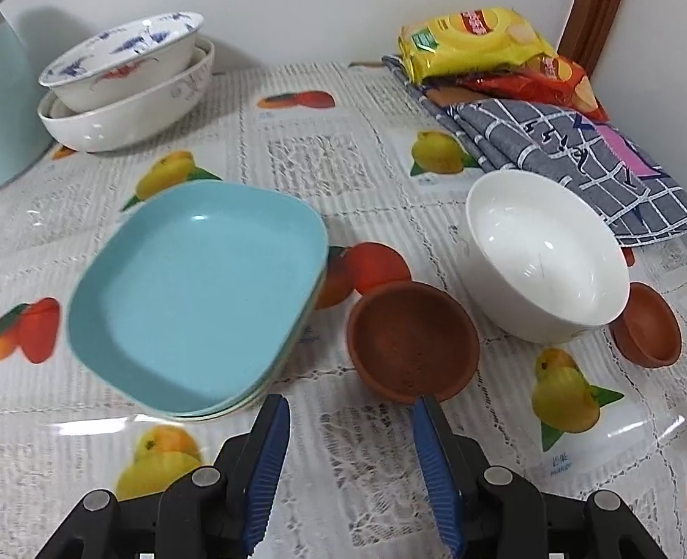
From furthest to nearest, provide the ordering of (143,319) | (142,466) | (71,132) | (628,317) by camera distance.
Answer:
(71,132), (628,317), (143,319), (142,466)

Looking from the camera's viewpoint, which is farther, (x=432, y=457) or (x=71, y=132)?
(x=71, y=132)

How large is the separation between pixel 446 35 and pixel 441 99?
88 millimetres

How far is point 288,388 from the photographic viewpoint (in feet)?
0.648

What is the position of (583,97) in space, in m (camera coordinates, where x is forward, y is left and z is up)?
(0.365, -0.299, 0.237)

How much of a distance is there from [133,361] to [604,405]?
296 millimetres

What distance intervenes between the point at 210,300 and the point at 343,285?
8.3cm

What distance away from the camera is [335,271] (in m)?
0.245

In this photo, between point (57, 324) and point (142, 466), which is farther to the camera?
point (57, 324)

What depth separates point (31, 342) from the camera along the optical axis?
0.636ft

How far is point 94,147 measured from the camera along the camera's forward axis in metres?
0.280

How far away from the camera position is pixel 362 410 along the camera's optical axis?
0.635 feet

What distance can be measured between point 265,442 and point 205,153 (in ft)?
0.929

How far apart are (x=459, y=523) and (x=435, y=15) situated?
1.919 ft

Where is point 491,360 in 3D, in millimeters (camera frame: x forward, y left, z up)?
(217, -92, -49)

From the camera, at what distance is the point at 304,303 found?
0.171 metres

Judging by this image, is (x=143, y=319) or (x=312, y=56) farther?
(x=312, y=56)

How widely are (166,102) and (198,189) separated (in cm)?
12.2

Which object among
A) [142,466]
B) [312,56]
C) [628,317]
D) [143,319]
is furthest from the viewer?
[312,56]

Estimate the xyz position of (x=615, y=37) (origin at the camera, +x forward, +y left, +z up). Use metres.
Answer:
(0.411, -0.451, 0.424)

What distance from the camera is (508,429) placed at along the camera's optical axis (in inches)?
7.44

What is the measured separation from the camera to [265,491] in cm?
7.8

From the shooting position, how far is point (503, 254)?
0.253 meters
